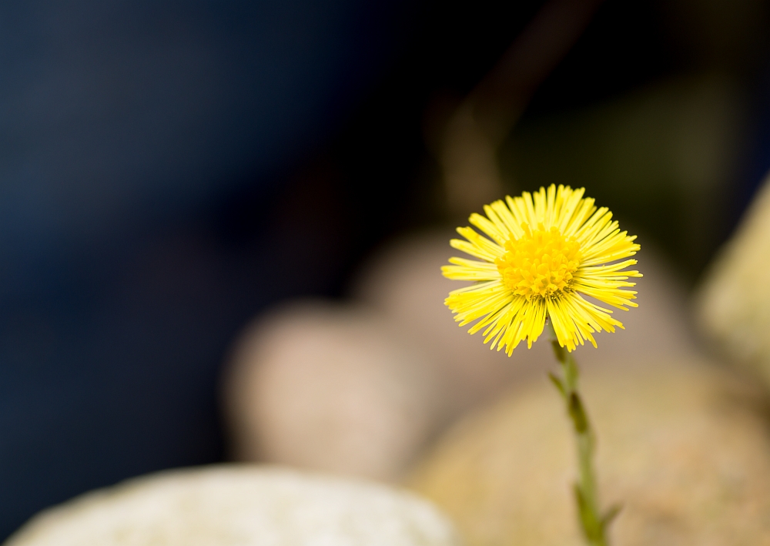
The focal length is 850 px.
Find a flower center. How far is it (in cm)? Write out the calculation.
Position in the image: (539, 262)
Opposite edges: (501, 274), (579, 250)
Apparent size = √((579 − 501)² + (274 − 250)²) = 82 px
Physical size ≈ 1.1 cm
Depth = focal length × physical size / apparent size = 850 × 1.1 / 82 = 11.4 cm
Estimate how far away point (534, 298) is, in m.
0.114
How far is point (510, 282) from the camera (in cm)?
11.5
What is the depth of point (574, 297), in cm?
11.5
